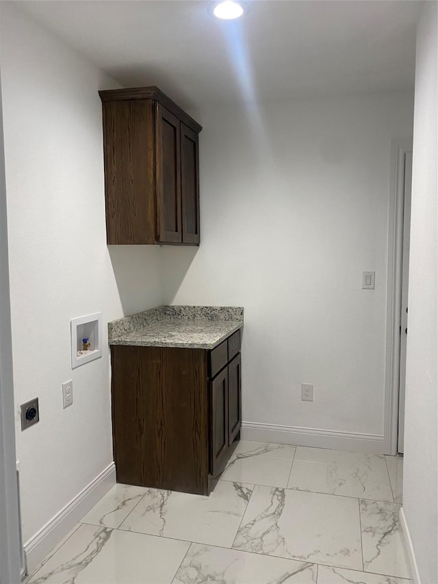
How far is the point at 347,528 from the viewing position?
2.35 metres

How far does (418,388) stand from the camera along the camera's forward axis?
6.23 ft

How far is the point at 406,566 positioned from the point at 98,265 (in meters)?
2.12

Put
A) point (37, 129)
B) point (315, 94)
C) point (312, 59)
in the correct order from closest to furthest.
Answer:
point (37, 129), point (312, 59), point (315, 94)

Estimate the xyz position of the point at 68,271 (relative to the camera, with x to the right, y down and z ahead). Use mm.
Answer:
(-760, -104, 2336)

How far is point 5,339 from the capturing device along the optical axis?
0.63m

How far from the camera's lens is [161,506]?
256 cm

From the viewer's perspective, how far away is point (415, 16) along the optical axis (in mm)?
2021

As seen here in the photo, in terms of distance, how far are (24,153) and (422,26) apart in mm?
1787

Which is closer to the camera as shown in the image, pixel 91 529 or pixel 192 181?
pixel 91 529

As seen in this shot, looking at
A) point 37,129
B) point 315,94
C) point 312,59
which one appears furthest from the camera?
point 315,94

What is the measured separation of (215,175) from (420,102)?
1.64 m

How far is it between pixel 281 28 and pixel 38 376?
6.38 ft

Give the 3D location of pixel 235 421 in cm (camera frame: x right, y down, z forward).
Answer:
(11, 91, 324)

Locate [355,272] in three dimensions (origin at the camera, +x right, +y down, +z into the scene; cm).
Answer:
(94, -13, 316)

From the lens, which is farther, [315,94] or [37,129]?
[315,94]

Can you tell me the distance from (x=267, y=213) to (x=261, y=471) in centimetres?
174

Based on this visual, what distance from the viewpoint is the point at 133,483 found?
9.18ft

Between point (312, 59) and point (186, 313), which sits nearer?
point (312, 59)

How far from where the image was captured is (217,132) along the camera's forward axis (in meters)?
3.34

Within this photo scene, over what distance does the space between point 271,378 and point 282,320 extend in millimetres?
435

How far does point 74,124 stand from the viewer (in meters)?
2.39

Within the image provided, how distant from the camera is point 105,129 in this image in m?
2.67
